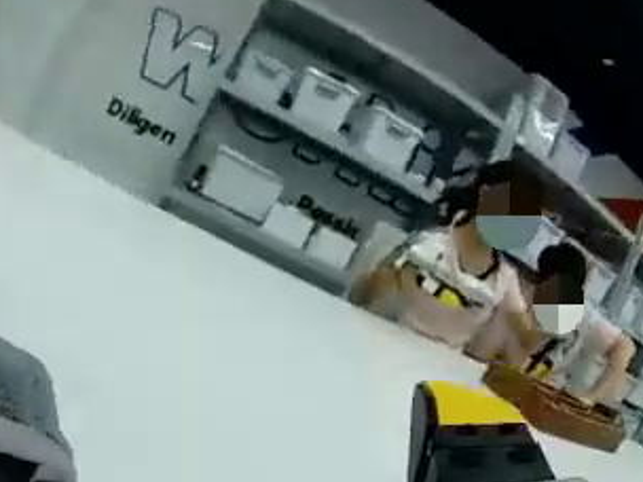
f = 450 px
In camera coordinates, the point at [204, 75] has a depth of 2.278 m.
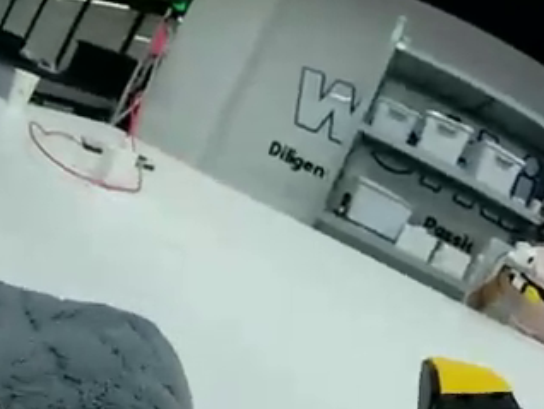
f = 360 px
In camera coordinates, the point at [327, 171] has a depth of 2.629 m.
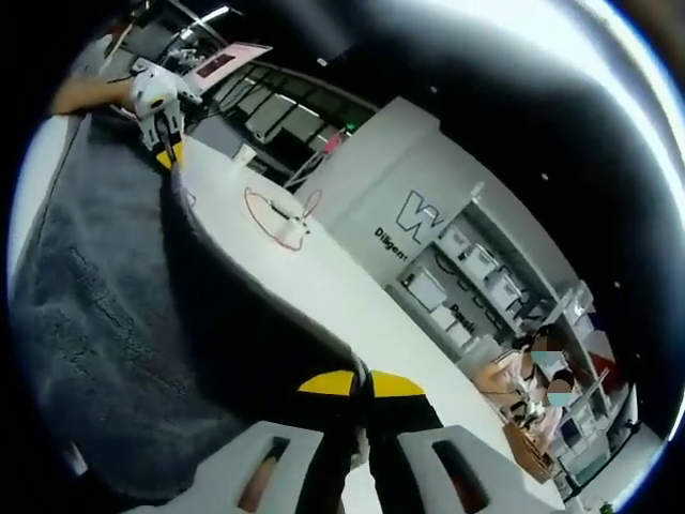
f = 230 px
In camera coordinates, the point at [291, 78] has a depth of 3.611 m.
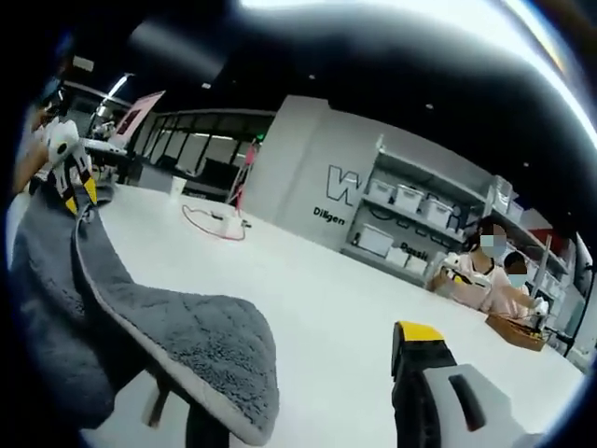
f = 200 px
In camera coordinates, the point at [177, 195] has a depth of 0.729 m.
